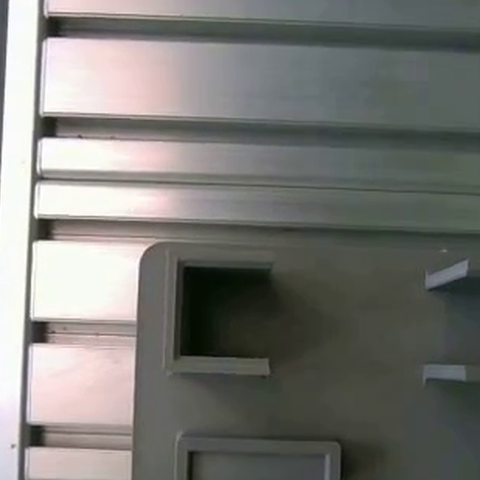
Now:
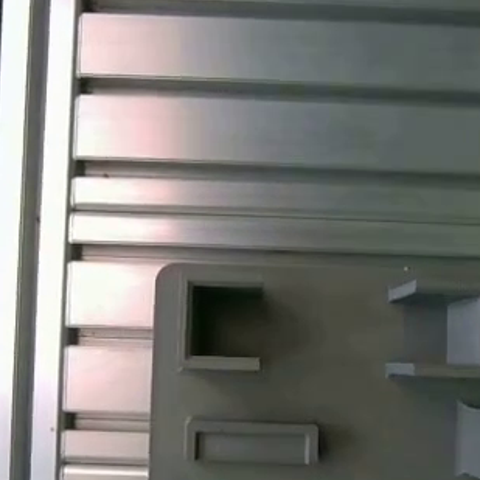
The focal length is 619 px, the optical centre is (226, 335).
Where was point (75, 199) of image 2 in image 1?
[42, 165]
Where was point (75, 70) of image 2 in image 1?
[42, 8]
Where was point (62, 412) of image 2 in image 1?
[26, 425]
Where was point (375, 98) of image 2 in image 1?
[406, 43]
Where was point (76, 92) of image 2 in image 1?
[44, 34]
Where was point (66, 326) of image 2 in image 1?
[30, 320]
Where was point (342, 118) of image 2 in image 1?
[367, 67]
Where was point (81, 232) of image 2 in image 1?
[49, 205]
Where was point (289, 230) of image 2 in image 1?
[303, 203]
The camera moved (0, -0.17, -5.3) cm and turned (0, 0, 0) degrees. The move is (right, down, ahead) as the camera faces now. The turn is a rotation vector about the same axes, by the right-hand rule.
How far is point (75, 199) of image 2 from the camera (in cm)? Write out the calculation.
In image 1: (42, 165)
Lens distortion: small
With the camera's turn undone = (42, 165) rotated by (0, 0, 0) degrees = (42, 165)
Parallax in y = 165 - 199 = -34 px
Pixels from centre = 165 - 335 = -170 px
Depth = (focal length * move down - pixels from centre * move ahead) / parallax = (619 * (-0.17) - (-170) * (-5.3)) / (-34) = (-105.23 - 901) / (-34) = -1006.23 / (-34) = 29.6 cm
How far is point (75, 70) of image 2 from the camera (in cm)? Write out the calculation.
In image 1: (42, 8)
Lens distortion: too large to triangulate
Estimated depth ≈ 29.4 cm
